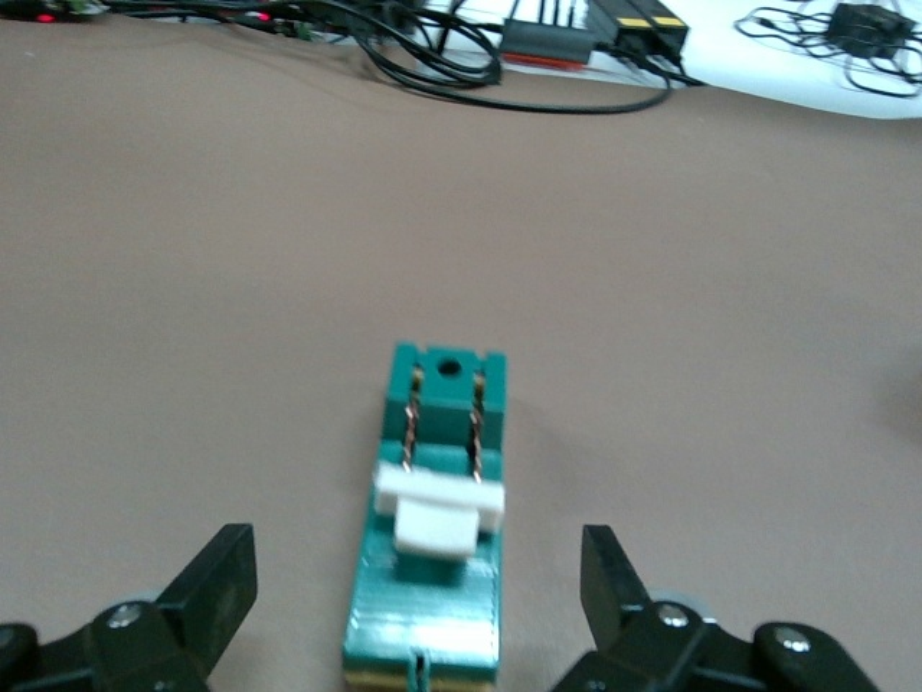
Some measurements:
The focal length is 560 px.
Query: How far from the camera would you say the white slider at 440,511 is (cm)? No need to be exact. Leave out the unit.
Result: 16
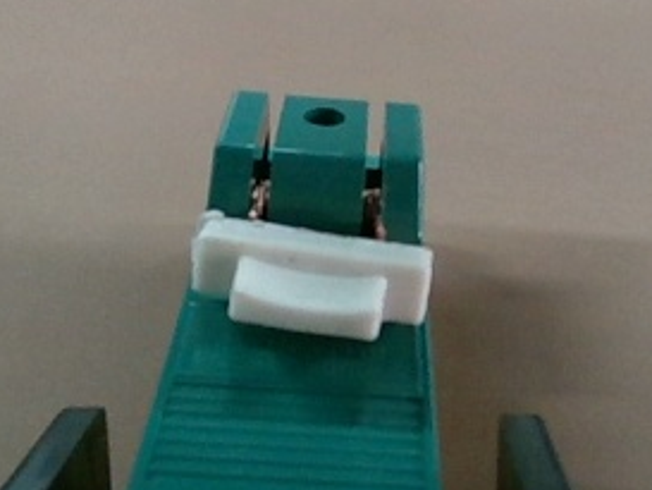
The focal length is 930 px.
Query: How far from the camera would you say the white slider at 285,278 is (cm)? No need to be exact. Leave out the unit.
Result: 14
